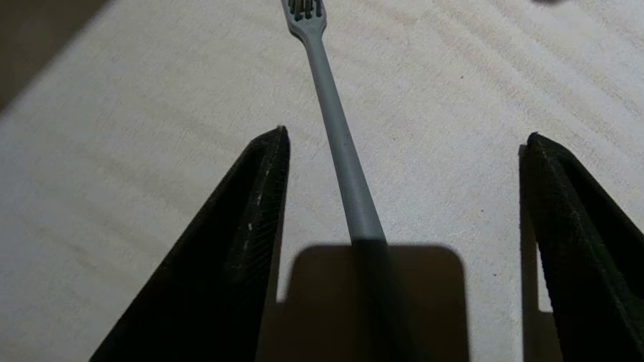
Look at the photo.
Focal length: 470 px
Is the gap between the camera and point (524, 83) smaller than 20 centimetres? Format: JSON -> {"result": true}
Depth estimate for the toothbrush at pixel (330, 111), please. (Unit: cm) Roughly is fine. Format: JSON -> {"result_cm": 12}
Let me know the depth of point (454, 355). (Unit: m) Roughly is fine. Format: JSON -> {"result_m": 0.11}
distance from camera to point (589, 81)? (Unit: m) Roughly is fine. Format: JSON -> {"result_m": 0.11}
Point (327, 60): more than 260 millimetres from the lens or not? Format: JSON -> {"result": false}
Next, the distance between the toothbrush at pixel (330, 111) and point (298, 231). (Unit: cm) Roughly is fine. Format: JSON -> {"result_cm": 3}
